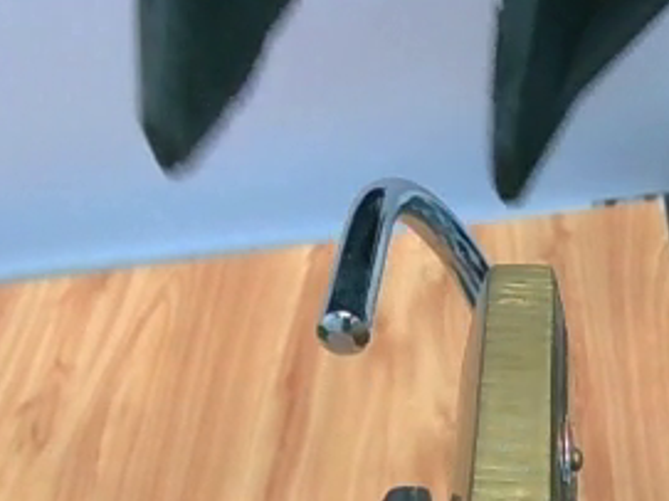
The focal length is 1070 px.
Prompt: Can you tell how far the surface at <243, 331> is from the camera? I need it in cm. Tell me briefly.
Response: The camera is 75.1 cm from the surface at <243, 331>.

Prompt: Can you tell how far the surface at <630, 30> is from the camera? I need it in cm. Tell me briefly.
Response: The camera is 19.6 cm from the surface at <630, 30>.

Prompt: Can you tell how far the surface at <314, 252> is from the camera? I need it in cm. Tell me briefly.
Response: The camera is 80.5 cm from the surface at <314, 252>.

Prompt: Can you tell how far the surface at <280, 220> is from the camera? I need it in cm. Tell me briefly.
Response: The camera is 90.1 cm from the surface at <280, 220>.

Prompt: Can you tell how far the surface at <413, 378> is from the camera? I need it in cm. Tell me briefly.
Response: The camera is 67.2 cm from the surface at <413, 378>.

